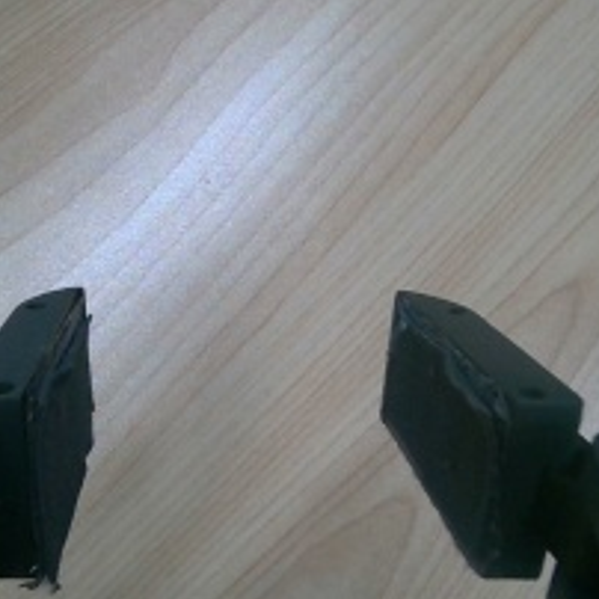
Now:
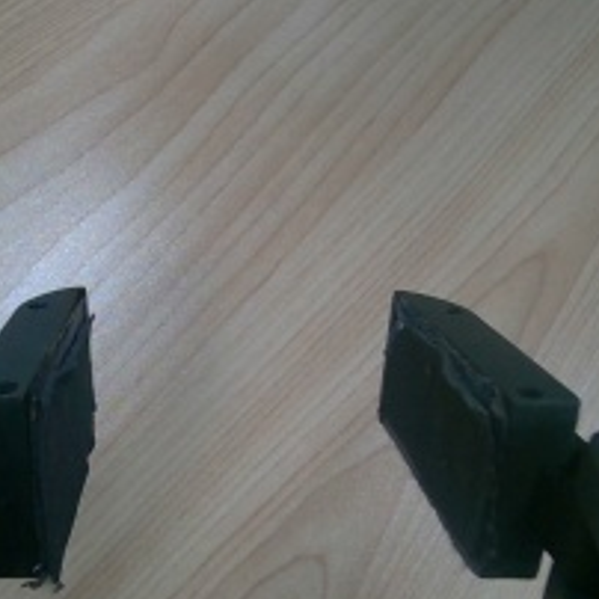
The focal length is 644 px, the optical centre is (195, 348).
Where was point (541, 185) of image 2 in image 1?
[578, 204]
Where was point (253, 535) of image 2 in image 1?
[246, 594]
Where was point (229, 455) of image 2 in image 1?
[223, 510]
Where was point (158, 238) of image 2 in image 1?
[154, 282]
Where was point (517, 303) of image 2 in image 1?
[545, 340]
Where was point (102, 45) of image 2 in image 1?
[98, 77]
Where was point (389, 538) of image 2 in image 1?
[393, 597]
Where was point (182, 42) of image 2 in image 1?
[182, 68]
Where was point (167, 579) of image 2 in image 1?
out of view
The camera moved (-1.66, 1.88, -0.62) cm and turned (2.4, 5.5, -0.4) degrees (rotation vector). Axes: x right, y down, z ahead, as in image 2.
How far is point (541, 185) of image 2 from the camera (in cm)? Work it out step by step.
Same point in image 1: (578, 204)
Lens distortion: small
Without the rotation = (578, 204) rotated by (-2.4, -5.5, 0.4) degrees = (497, 241)
Shift in y = 241 - 185 = 56 px
Pixels from centre = 241 - 348 = -107 px
Depth = (focal length * move down - pixels from centre * move ahead) / shift = (644 * 1.88 - (-107) * (-0.62)) / 56 = (1210.72 - 66.34) / 56 = 1144.38 / 56 = 20.4 cm
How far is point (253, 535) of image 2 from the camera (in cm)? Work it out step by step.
Same point in image 1: (246, 594)
Lens distortion: small
Without the rotation = (246, 594) rotated by (-2.4, -5.5, 0.4) degrees = (183, 625)
Shift in y = 625 - 535 = 90 px
Pixels from centre = 625 - 348 = 277 px
Depth = (focal length * move down - pixels from centre * move ahead) / shift = (644 * 1.88 - 277 * (-0.62)) / 90 = (1210.72 - (-171.74)) / 90 = 1382.46 / 90 = 15.4 cm
